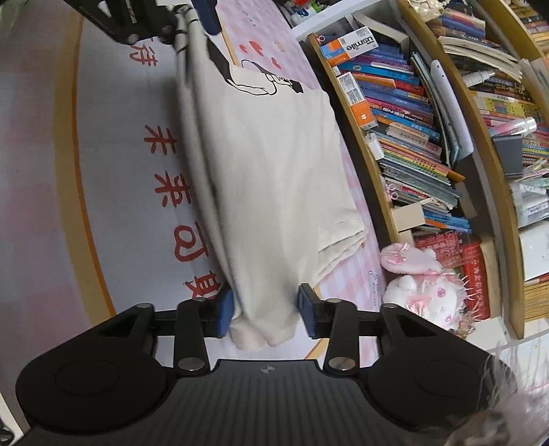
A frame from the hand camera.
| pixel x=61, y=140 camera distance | 0.097 m |
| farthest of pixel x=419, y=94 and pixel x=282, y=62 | pixel x=419, y=94 |
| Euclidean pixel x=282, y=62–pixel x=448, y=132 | 0.377 m |
